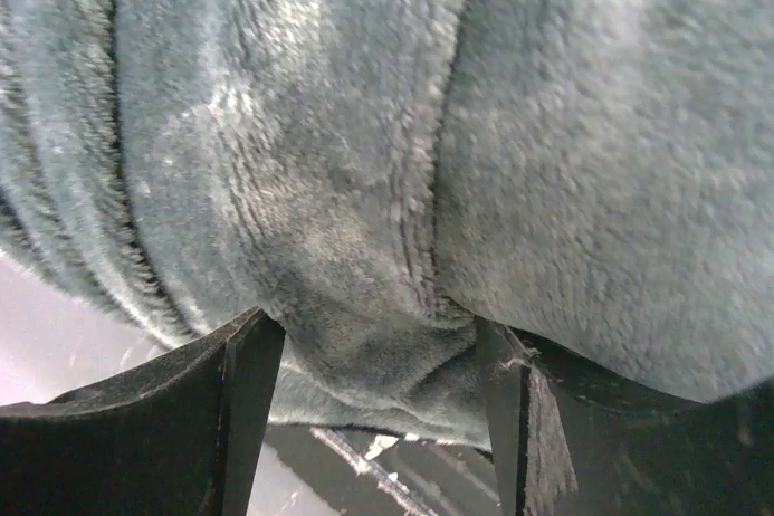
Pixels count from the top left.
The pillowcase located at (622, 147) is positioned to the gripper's right.
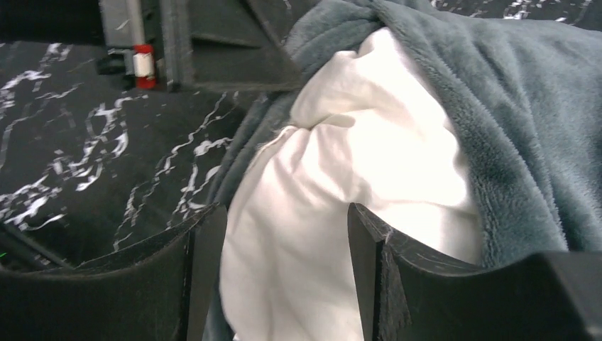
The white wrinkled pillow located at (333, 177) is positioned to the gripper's right.
